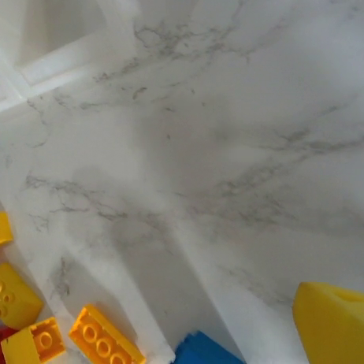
how much do we translate the arm in the plane at right angles to the fingers to target the blue brick at column 207, row 352
Round it.
Answer: 2 inches right, then 5 inches down.
Depth estimate for the blue brick at column 207, row 352, please. Round it.
Answer: 8 inches.
